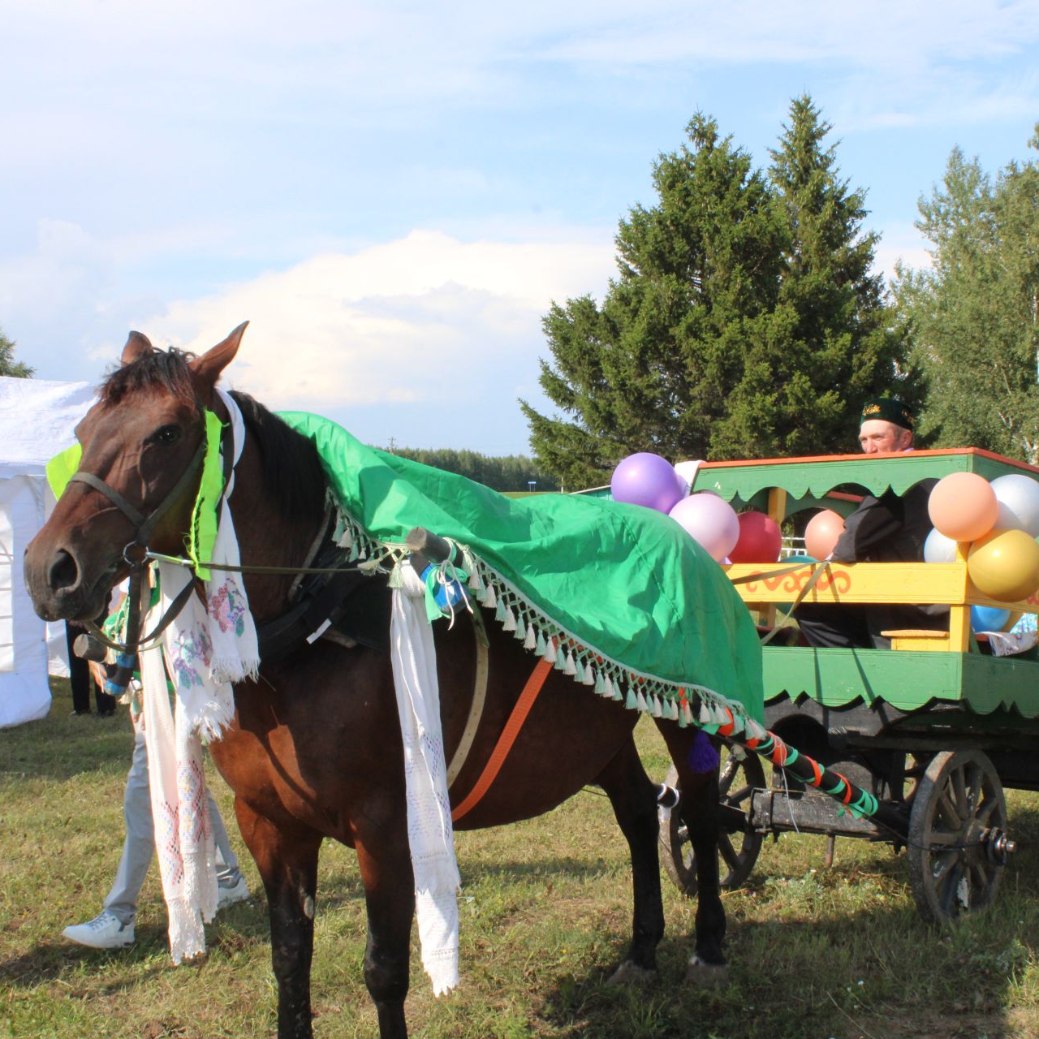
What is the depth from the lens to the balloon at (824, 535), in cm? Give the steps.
Edge pixels: (834, 511), (811, 557)
True size across the line of sight: about 24.5 cm
Size in pixels = sqrt((834 - 811)^2 + (557 - 511)^2) = 51 px
Focal length: about 1110 px
Depth = focal length * true size / size in pixels = 1110 * 24.5 / 51 = 533.2 cm
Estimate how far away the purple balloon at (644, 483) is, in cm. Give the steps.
Edge pixels: (612, 472), (688, 491)
True size across the line of sight: about 34.6 cm
Size in pixels = sqrt((688 - 612)^2 + (491 - 472)^2) = 78 px
Depth = focal length * true size / size in pixels = 1110 * 34.6 / 78 = 492.4 cm
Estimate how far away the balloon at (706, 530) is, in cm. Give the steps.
Edge pixels: (683, 497), (734, 547)
True size across the line of sight: about 29.8 cm
Size in pixels = sqrt((734 - 683)^2 + (547 - 497)^2) = 71 px
Depth = focal length * true size / size in pixels = 1110 * 29.8 / 71 = 465.9 cm
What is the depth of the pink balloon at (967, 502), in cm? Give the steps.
Edge pixels: (928, 507), (997, 507)
True size across the line of sight: about 26.0 cm
Size in pixels = 997 - 928 = 69 px
Depth = focal length * true size / size in pixels = 1110 * 26.0 / 69 = 418.3 cm
